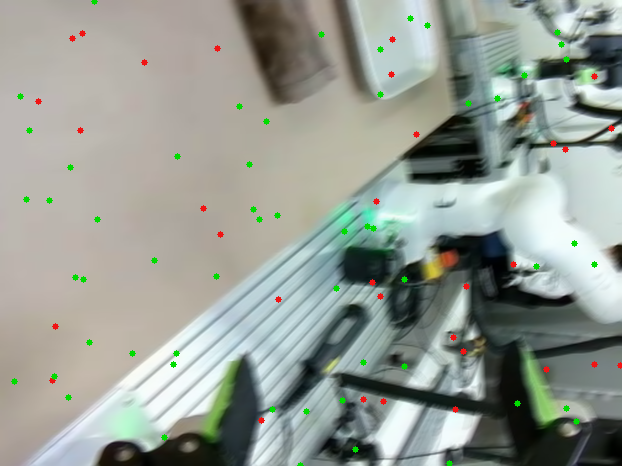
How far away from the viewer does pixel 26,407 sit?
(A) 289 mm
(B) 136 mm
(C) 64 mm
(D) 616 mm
A

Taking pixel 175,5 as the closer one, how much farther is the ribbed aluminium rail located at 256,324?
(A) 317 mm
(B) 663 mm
A

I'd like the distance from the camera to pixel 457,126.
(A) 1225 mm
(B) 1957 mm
B

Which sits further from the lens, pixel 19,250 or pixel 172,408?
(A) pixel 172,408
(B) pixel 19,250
A

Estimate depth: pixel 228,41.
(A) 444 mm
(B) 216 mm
A

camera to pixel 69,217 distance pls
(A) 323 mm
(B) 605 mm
A

